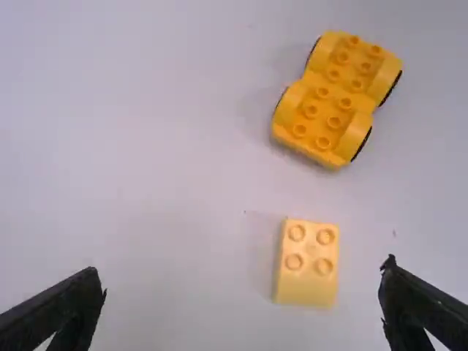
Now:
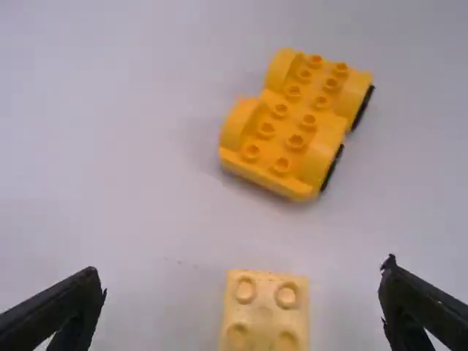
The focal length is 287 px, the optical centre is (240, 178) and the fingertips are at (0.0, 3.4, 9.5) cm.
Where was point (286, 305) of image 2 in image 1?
[325, 242]
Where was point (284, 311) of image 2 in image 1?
[323, 246]
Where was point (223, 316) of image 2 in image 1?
[282, 249]
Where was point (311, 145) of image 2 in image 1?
[347, 129]
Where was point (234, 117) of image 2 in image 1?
[288, 102]
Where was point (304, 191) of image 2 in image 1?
[339, 163]
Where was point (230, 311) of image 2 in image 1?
[287, 246]
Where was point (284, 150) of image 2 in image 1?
[324, 129]
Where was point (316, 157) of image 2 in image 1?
[350, 138]
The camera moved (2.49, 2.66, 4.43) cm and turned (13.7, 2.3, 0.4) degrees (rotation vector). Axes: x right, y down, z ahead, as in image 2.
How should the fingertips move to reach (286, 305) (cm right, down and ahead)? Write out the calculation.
Same point in image 1: (325, 242)
Lens distortion: small
Corrected for the turn = (325, 242) rotated by (-13.7, -2.3, -0.4) degrees = (320, 318)
Shift in x = 320 - 286 = 34 px
Pixels from centre = 320 - 240 = 80 px
Depth = (focal length × move right - pixels from centre × move ahead) / shift = (287 × 2.49 - 80 × 4.43) / 34 = (714.63 - 354.4) / 34 = 360.23 / 34 = 10.6 cm
Right of the camera = (x - centre x) × depth / focal length = (286 - 240) × 10.6 / 287 = 1.7 cm
Down from the camera = (y - centre y) × depth / focal length = (305 - 178) × 10.6 / 287 = 4.7 cm
Offset = (right, down, depth) - fingertips = (1.7, 4.7, 10.6) - (0.0, 3.4, 9.5) = (1.7, 1.3, 1.1) cm
Would closing now pinch that exact spot? maybe
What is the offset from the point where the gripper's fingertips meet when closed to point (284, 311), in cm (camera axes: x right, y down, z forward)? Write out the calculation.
Same point in image 1: (323, 246)
Lens distortion: small
Corrected for the turn = (323, 246) rotated by (-13.7, -2.3, -0.4) degrees = (318, 323)
Shift in x = 318 - 284 = 34 px
Pixels from centre = 318 - 240 = 78 px
Depth = (focal length × move right - pixels from centre × move ahead) / shift = (287 × 2.49 - 78 × 4.43) / 34 = (714.63 - 345.54) / 34 = 369.09 / 34 = 10.9 cm
Right of the camera = (x - centre x) × depth / focal length = (284 - 240) × 10.9 / 287 = 1.7 cm
Down from the camera = (y - centre y) × depth / focal length = (311 - 178) × 10.9 / 287 = 5.1 cm
Offset = (right, down, depth) - fingertips = (1.7, 5.1, 10.9) - (0.0, 3.4, 9.5) = (1.7, 1.7, 1.4) cm
Would closing now pinch that exact spot? no
